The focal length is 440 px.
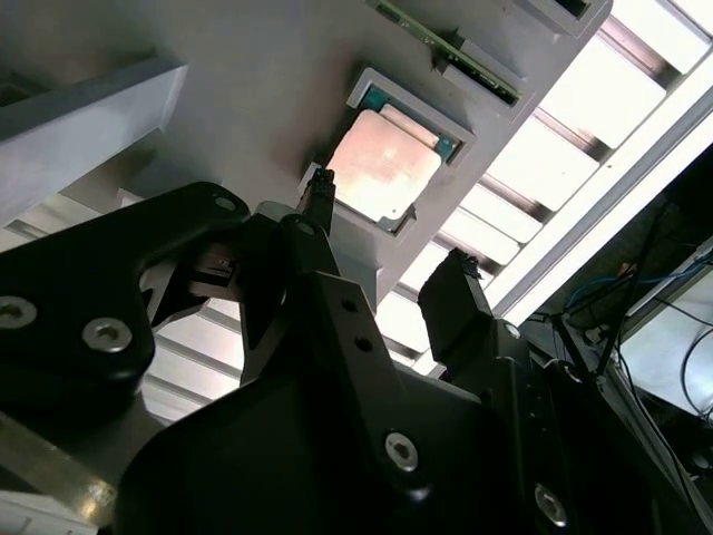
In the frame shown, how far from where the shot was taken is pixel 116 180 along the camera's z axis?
0.225 metres

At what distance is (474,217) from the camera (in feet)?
0.773

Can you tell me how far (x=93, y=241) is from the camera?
7.9cm

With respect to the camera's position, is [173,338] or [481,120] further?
[173,338]

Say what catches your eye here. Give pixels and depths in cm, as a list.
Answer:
- cpu [384,167]: 19.9 cm

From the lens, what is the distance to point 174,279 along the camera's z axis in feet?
0.334

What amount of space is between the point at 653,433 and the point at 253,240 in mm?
1218

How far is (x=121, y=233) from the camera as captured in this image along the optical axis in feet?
0.275

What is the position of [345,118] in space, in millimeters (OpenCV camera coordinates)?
(-4, -67, 203)

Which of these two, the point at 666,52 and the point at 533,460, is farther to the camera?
the point at 666,52

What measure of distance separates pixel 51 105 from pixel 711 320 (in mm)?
1456

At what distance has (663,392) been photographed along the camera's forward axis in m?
1.304

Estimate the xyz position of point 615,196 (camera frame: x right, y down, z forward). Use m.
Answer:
(0.135, -0.035, 0.226)

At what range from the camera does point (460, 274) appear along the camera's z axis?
141 mm

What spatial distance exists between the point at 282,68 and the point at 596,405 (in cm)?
17.3

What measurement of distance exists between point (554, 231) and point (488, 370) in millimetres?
163

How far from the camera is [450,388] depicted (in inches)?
3.54

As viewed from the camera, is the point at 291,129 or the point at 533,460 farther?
the point at 291,129
